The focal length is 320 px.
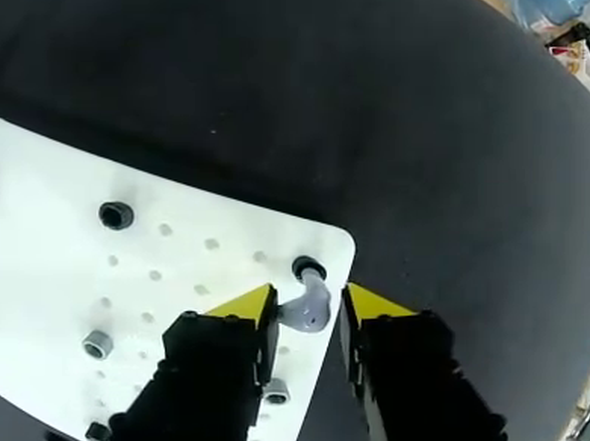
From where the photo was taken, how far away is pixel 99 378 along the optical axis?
0.387 feet

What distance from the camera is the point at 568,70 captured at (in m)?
0.175

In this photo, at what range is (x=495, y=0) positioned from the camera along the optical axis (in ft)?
3.368

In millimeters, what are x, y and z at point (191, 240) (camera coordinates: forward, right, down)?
(124, -41, 9)

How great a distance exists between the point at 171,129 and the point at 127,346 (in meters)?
0.098

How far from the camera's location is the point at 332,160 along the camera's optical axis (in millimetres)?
138

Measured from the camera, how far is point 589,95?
0.600ft

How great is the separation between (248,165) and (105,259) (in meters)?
0.074

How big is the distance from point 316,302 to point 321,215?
0.163 ft

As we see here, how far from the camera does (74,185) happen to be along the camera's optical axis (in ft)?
0.368

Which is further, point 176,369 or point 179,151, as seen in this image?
point 179,151

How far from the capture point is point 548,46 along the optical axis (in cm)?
99.8

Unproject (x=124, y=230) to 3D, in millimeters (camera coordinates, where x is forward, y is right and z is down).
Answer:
(118, -70, 6)

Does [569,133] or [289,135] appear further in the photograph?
[569,133]

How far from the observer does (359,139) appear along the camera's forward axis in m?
0.139

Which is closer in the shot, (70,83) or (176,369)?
(176,369)

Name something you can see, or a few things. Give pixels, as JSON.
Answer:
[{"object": "board", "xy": [6, 227]}]

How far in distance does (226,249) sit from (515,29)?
238mm
